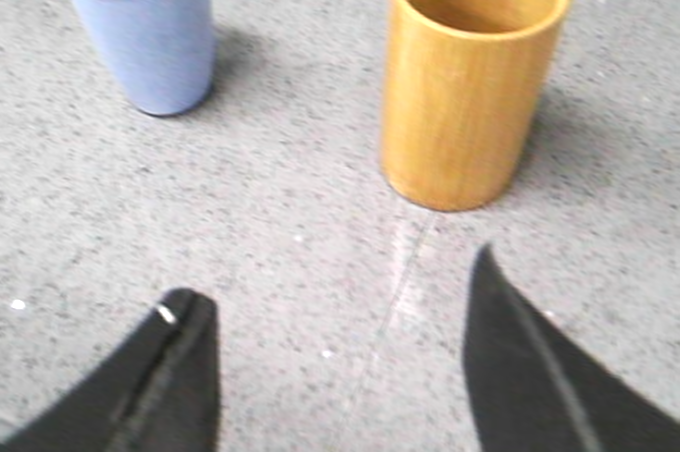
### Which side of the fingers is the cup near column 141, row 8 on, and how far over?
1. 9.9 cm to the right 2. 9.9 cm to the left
2

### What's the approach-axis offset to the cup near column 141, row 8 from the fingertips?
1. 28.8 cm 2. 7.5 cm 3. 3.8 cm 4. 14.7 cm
1

